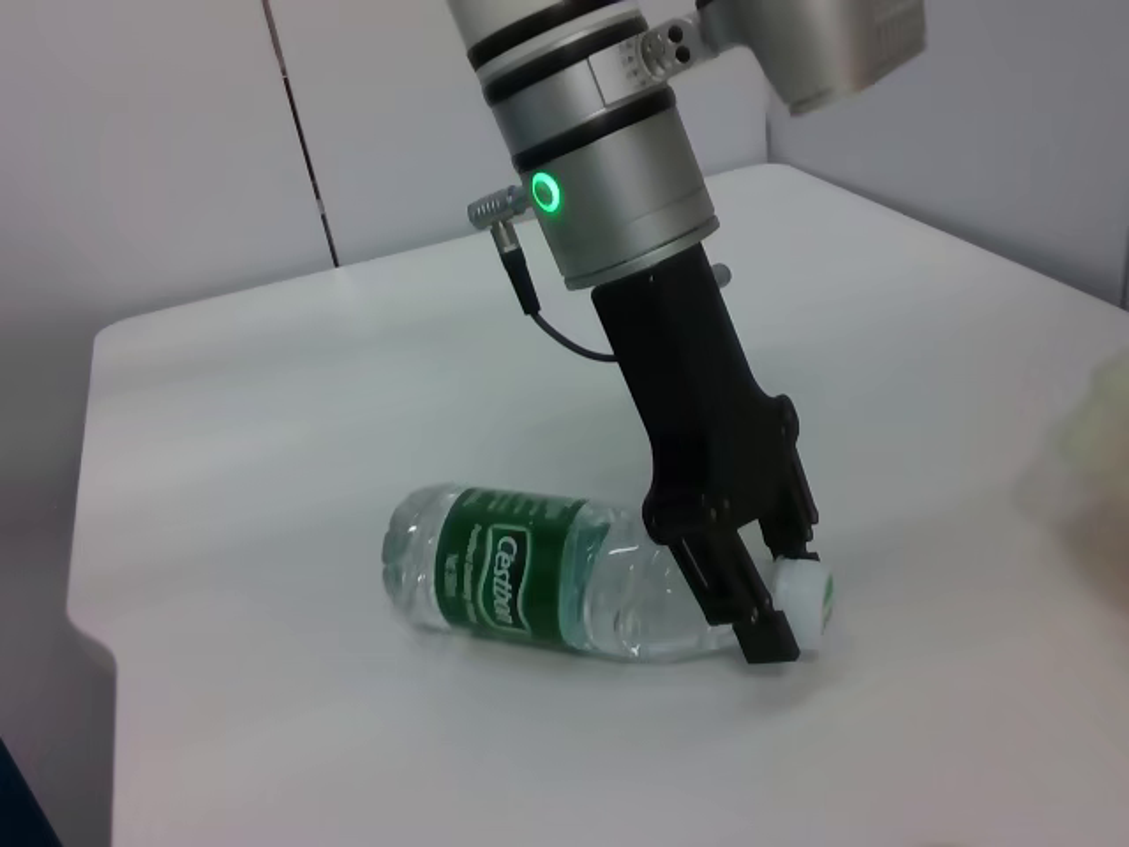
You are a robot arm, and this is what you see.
Checking: how far is the bottle at (528, 576) from my camera right now? Reply in plain English.
The bottle at (528, 576) has a depth from the camera of 40.9 cm.
Along the viewing direction, how far away is the white cap at (808, 593)? Reply in plain English.
Measured from the camera, the white cap at (808, 593) is 39.6 cm away.
Taking depth into account, what's the distance between the white cap at (808, 593) and the bottle at (528, 576)? Reply in plain English.
The segment joining the white cap at (808, 593) and the bottle at (528, 576) has a length of 10.5 cm.
Planning a pinch grasp on the white cap at (808, 593): how wide is it? Reply in plain English.
In reality, the white cap at (808, 593) is 2.1 cm wide.
